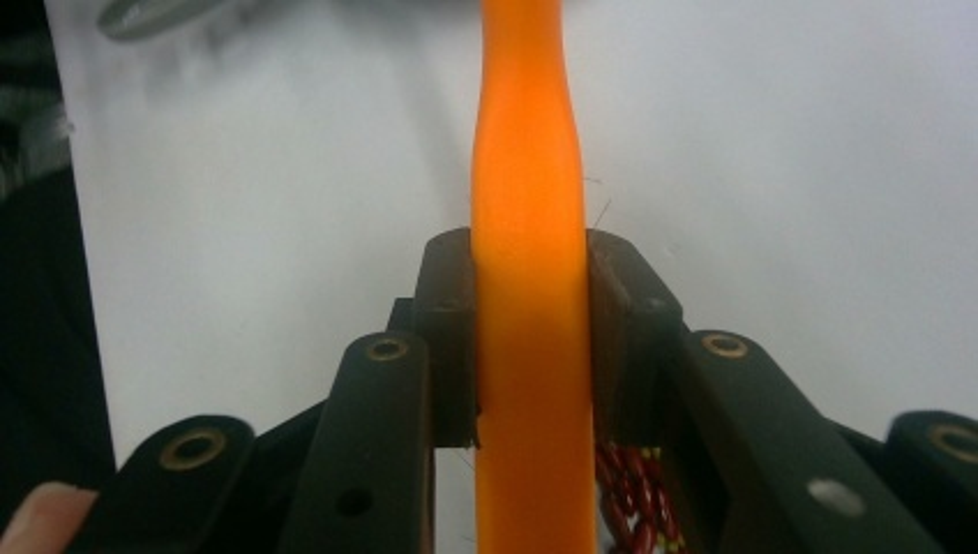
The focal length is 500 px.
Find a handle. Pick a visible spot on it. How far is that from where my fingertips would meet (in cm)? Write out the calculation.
Where the fingertips would meet: pixel (527, 306), depth: about 11.2 cm
Handle: pixel (529, 231), depth: about 8.6 cm
Forward = object depth - fingertip depth = 8.6 - 11.2 = -2.6 cm
Right of the fingertips: about -0.2 cm
Down from the fingertips: about -1.4 cm
Straight-line distance = sqrt(forward^2 + right^2 + down^2) = sqrt((-2.6)^2 + (-0.2)^2 + (-1.4)^2) = 3.0 cm
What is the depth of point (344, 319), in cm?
20.8
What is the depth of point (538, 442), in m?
0.087
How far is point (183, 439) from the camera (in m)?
0.061
